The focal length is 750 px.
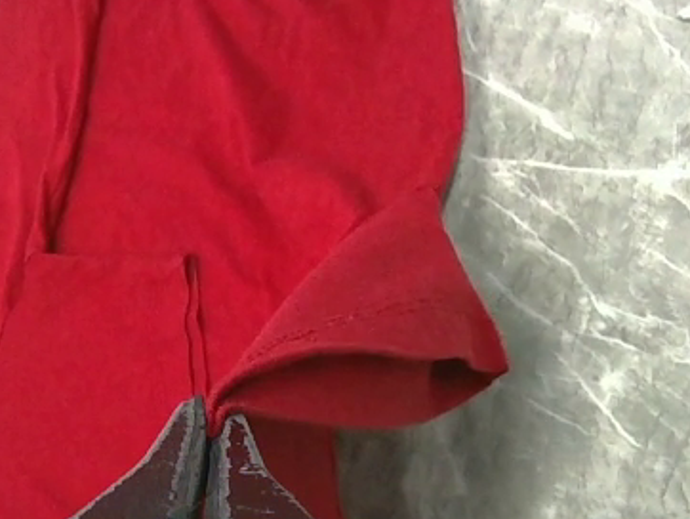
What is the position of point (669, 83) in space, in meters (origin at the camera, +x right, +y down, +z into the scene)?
(0.155, -0.084, 0.392)

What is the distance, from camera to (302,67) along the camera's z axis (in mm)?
457

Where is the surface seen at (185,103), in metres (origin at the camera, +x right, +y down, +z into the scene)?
(-0.101, -0.098, 0.474)

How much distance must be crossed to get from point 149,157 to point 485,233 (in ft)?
0.703

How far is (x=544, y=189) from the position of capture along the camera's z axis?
1.273 ft

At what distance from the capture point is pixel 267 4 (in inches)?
19.12

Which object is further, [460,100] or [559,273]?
[460,100]

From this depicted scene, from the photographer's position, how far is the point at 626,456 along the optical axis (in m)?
0.329

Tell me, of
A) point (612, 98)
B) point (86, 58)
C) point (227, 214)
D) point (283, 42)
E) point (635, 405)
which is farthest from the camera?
point (86, 58)

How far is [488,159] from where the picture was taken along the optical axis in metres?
0.403

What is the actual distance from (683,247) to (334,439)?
0.181 m

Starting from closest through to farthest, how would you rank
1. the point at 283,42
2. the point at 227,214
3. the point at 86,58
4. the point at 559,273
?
the point at 559,273, the point at 227,214, the point at 283,42, the point at 86,58

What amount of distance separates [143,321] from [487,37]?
246 mm

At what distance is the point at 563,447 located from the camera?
0.337m

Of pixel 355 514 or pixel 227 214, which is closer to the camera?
pixel 355 514

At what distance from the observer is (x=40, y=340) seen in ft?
1.416

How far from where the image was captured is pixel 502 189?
0.394 metres

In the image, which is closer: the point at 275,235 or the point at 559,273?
the point at 559,273

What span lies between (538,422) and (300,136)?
206 mm

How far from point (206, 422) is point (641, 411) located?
0.850 feet

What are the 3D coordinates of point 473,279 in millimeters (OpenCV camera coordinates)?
(62, 11, 380)

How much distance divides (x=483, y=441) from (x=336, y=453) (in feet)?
0.228

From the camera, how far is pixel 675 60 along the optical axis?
15.58 inches
